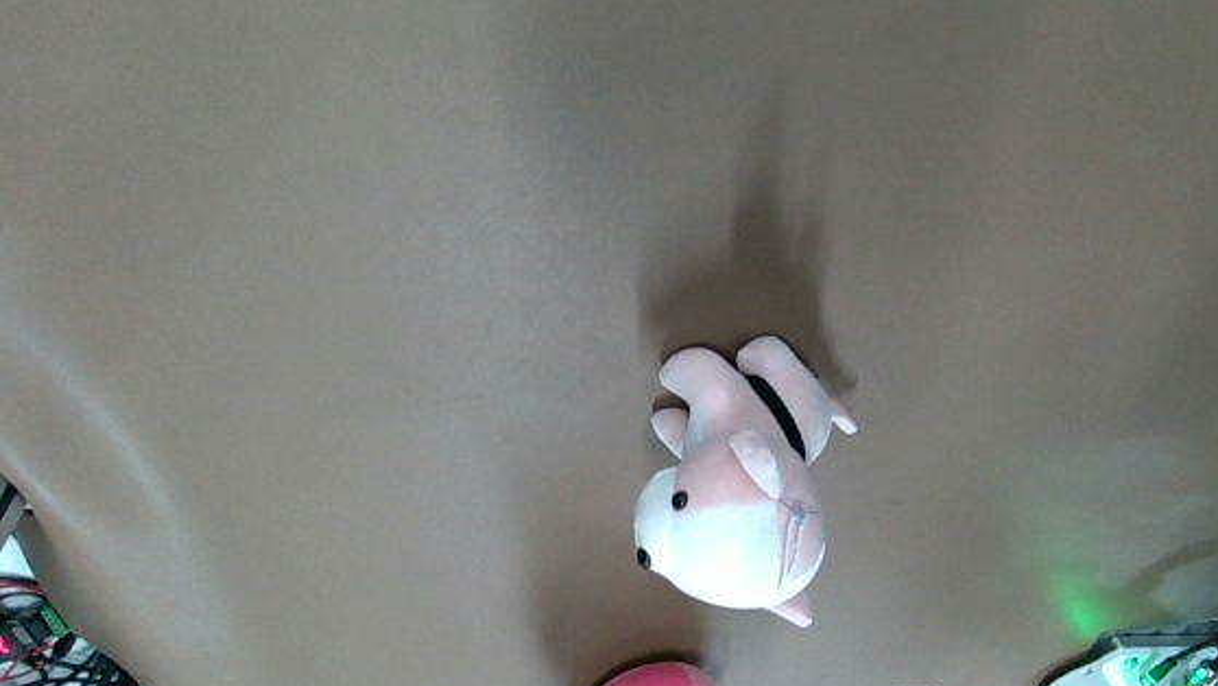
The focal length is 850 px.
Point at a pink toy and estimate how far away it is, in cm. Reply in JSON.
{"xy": [730, 523], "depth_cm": 47.9}
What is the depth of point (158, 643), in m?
0.698
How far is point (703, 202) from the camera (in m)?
0.499
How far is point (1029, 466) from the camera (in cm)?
72.1
